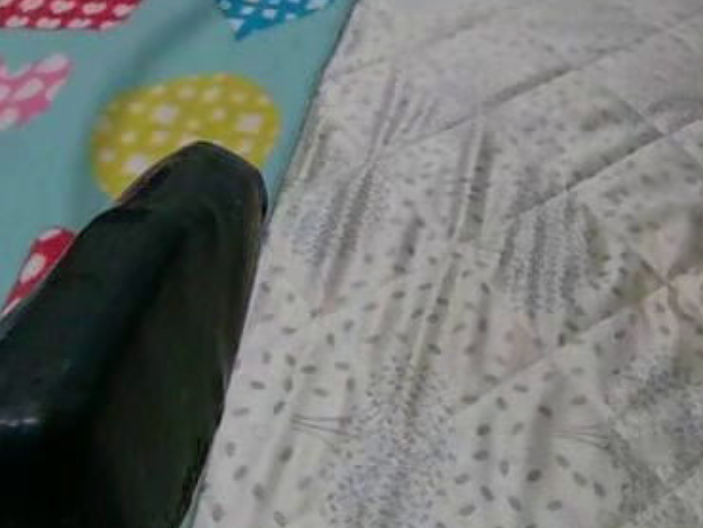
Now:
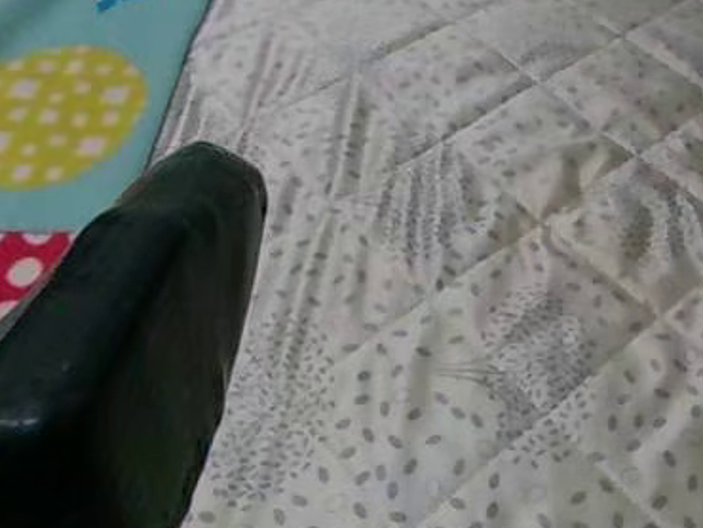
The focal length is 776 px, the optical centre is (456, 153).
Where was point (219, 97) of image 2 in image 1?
[346, 133]
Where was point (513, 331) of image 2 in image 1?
[638, 397]
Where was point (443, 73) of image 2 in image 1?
[568, 119]
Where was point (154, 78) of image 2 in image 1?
[285, 110]
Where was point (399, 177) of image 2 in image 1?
[523, 225]
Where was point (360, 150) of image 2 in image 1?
[483, 195]
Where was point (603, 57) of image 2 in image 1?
out of view
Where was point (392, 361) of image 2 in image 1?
[512, 418]
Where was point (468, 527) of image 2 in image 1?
out of view
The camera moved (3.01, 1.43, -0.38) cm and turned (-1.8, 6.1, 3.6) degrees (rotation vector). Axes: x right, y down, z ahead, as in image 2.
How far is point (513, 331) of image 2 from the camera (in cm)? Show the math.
Same point in image 1: (638, 397)
Lens distortion: small
Without the rotation = (638, 397) rotated by (1.8, -6.1, -3.6) degrees = (565, 357)
Disparity in x = 565 - 513 = 52 px
Pixels from centre = 565 - 456 = 109 px
Depth = (focal length · move right - pixels from centre · move ahead) / disparity = (776 · 3.01 - 109 · (-0.38)) / 52 = (2335.76 - (-41.42)) / 52 = 2377.18 / 52 = 45.7 cm
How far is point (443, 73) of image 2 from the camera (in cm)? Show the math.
Same point in image 1: (568, 119)
Lens distortion: small
Without the rotation = (568, 119) rotated by (1.8, -6.1, -3.6) degrees = (482, 91)
Disparity in x = 482 - 443 = 39 px
Pixels from centre = 482 - 456 = 26 px
Depth = (focal length · move right - pixels from centre · move ahead) / disparity = (776 · 3.01 - 26 · (-0.38)) / 39 = (2335.76 - (-9.88)) / 39 = 2345.64 / 39 = 60.1 cm
